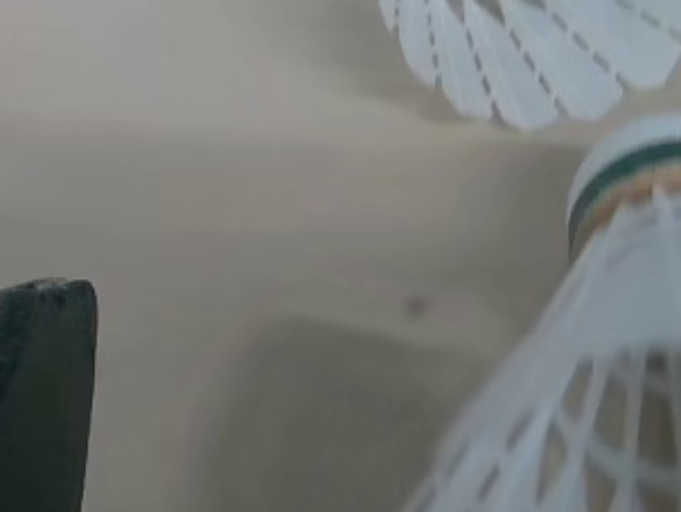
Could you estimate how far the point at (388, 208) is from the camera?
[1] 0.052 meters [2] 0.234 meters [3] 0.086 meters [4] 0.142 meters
[4]
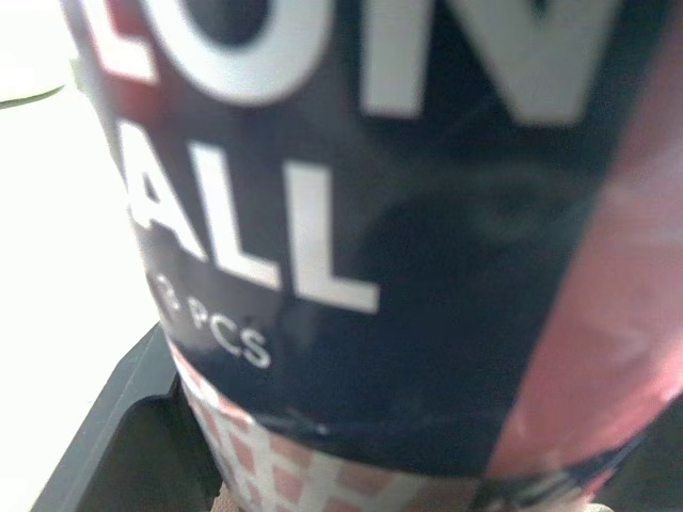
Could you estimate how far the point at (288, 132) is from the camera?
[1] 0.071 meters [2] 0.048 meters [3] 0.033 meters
[2]
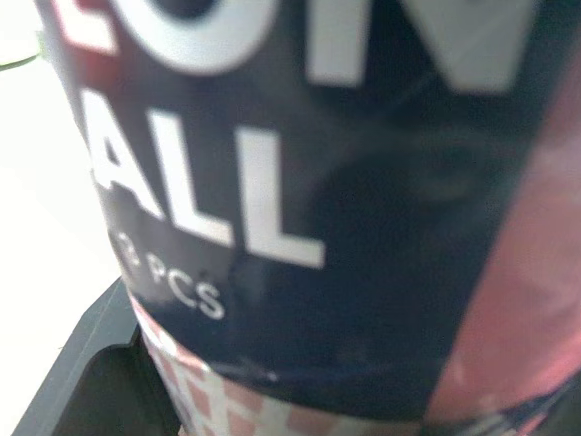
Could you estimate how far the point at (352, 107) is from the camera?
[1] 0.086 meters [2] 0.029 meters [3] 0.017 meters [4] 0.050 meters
[4]
